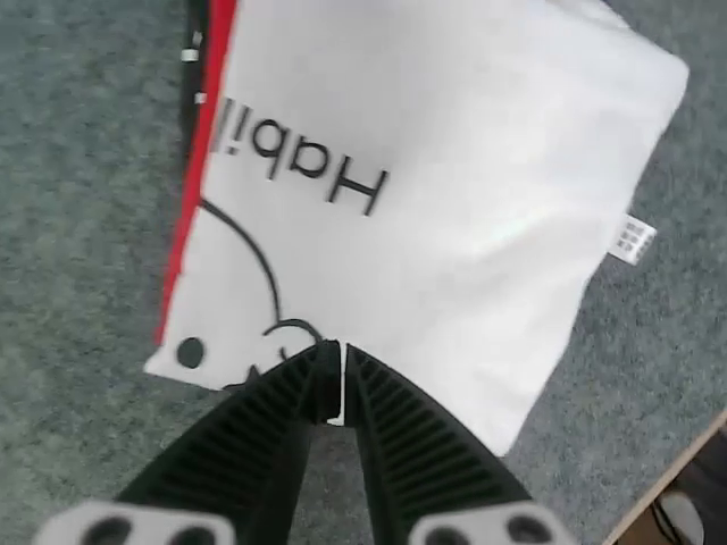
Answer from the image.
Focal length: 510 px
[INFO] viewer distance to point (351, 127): 0.214 m
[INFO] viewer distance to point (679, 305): 0.247 m
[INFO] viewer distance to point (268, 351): 0.233 m
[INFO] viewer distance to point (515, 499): 0.082 m
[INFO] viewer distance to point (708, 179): 0.239 m
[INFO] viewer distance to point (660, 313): 0.247 m
